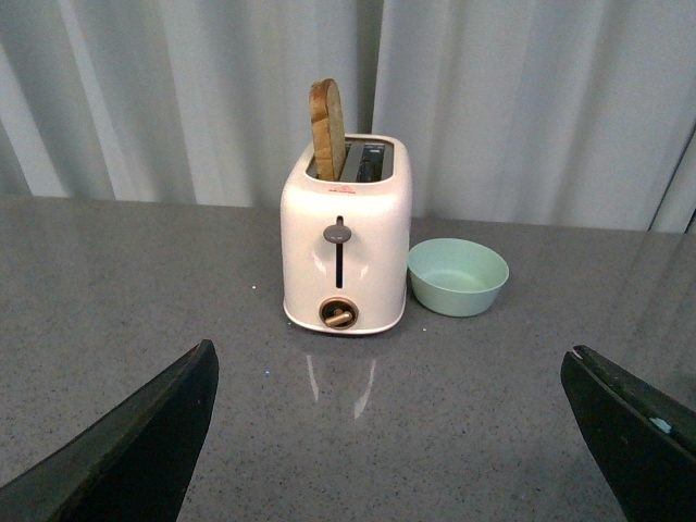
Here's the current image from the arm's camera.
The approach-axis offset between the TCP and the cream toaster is 0.26 metres.
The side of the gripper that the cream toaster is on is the left.
